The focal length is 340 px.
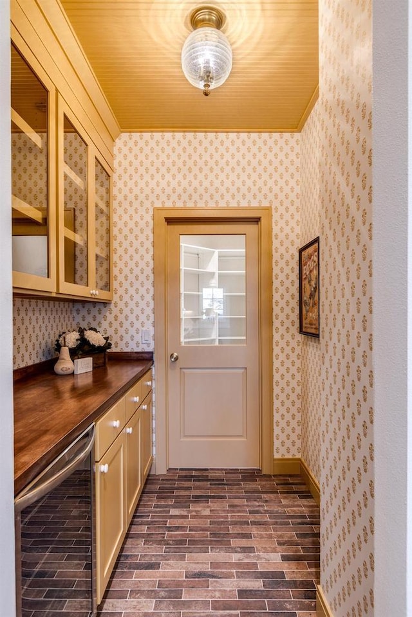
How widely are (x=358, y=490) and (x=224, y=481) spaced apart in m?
1.71

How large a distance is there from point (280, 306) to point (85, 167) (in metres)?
1.72

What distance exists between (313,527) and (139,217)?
2488 millimetres

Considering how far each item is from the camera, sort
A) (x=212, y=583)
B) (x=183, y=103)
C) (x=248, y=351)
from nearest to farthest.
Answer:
(x=212, y=583), (x=183, y=103), (x=248, y=351)

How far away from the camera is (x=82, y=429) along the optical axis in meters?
1.19

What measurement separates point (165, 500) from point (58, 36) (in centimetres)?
276

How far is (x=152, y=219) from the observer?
272 centimetres

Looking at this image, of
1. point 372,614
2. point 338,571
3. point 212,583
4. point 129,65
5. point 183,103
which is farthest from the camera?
point 183,103

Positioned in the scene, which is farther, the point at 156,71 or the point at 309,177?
the point at 309,177

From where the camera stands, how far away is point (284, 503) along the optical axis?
229 cm

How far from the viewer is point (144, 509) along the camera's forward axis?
2.20 m

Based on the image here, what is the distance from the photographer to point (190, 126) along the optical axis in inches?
104

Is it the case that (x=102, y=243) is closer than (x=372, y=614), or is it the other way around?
(x=372, y=614)

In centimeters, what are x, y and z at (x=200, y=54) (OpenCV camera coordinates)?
(-3, -130, 171)

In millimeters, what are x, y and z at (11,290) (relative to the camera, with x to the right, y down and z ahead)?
(-415, -39, 713)

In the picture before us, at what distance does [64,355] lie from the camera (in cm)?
213

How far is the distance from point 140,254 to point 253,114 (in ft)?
4.47

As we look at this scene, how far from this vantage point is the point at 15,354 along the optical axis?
1.91m

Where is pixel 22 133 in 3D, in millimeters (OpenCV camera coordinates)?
(-710, -678, 1295)

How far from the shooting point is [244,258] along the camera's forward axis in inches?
111

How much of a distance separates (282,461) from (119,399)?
1.64m

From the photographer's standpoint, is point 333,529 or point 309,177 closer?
point 333,529

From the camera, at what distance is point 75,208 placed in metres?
1.90
